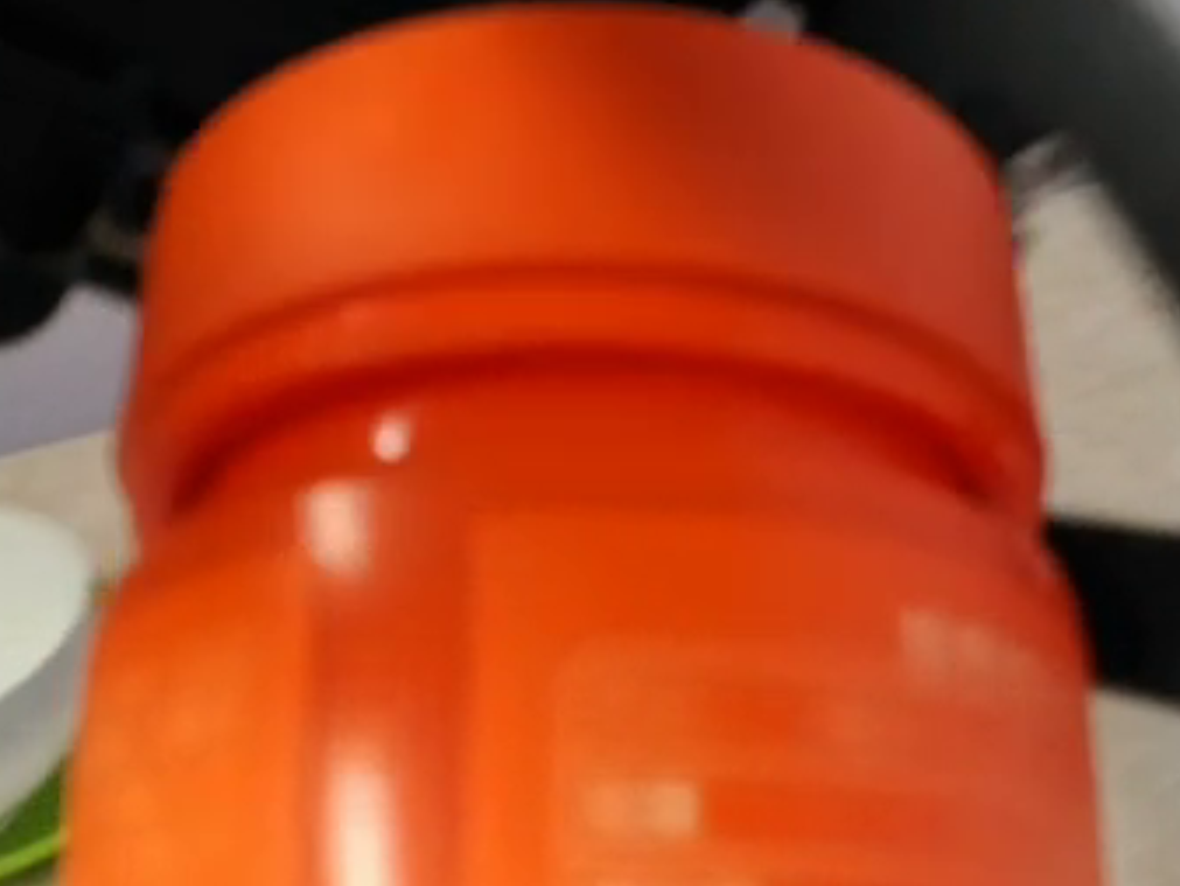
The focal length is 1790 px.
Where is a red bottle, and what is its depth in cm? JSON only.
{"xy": [582, 765], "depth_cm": 6.4}
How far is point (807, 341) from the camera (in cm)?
7.4
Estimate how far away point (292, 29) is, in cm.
11.9
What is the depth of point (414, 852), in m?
0.063
